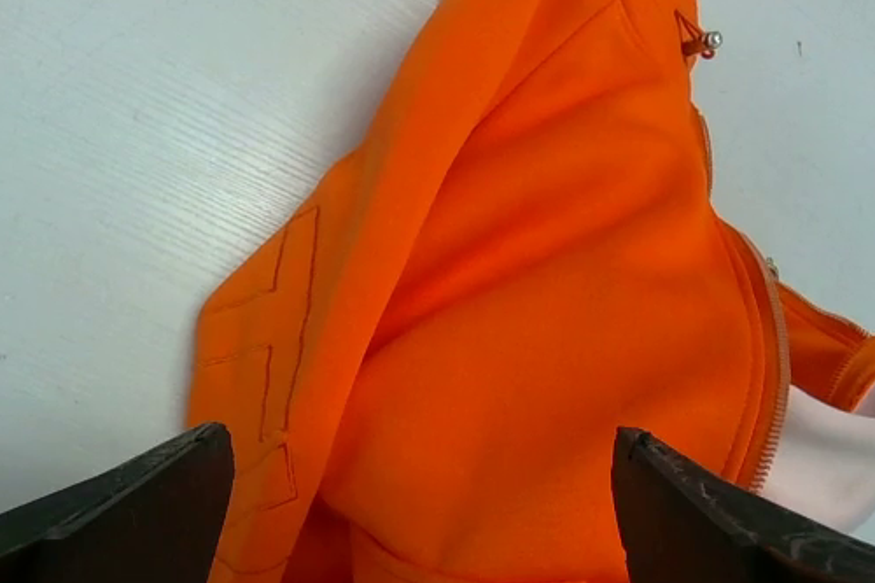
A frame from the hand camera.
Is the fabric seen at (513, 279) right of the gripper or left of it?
Right.

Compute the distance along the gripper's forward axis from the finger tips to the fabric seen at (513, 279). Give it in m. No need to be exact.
About 0.13m.

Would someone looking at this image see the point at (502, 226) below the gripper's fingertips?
No.

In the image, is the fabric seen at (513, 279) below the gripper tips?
No.

